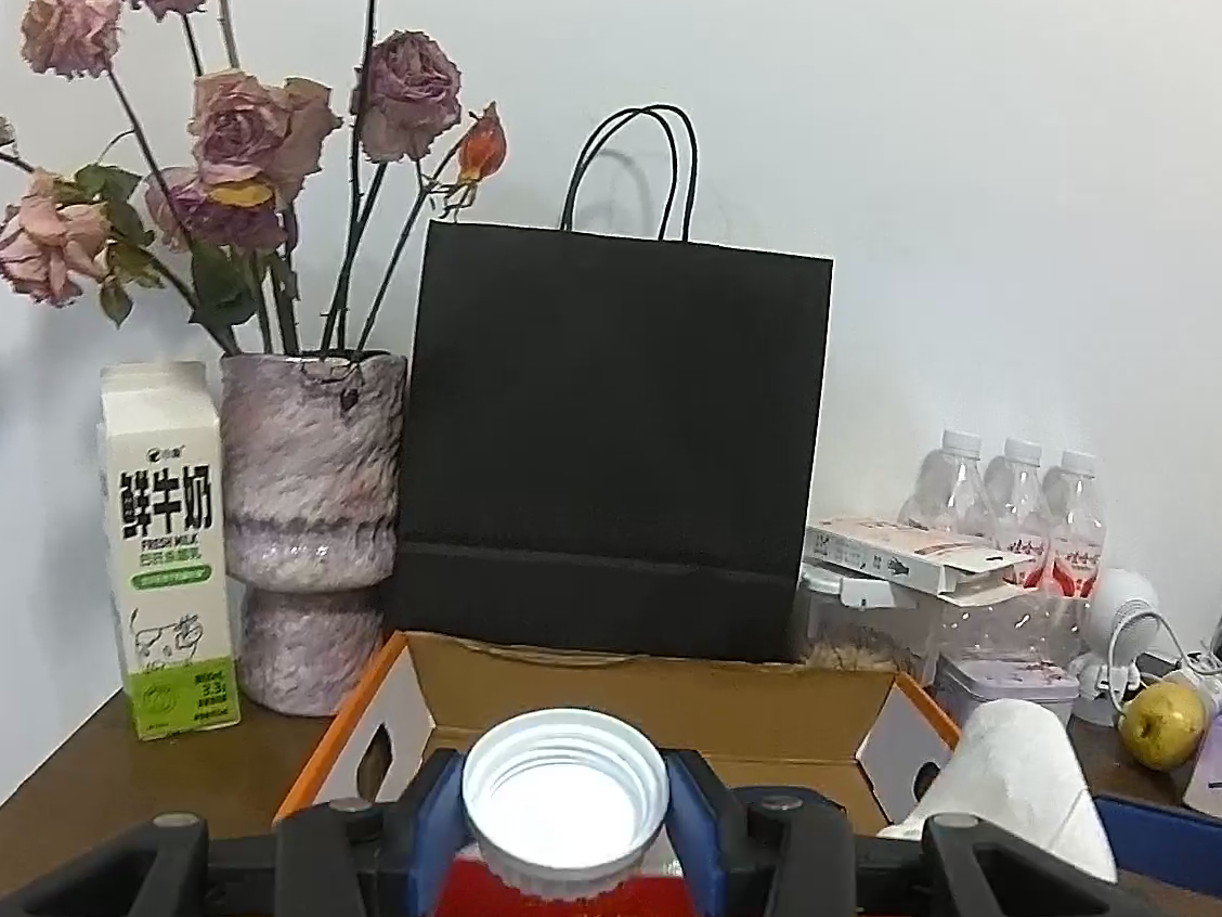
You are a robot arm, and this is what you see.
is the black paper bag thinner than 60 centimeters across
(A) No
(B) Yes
B
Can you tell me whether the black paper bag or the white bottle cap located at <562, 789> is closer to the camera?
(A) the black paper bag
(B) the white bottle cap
B
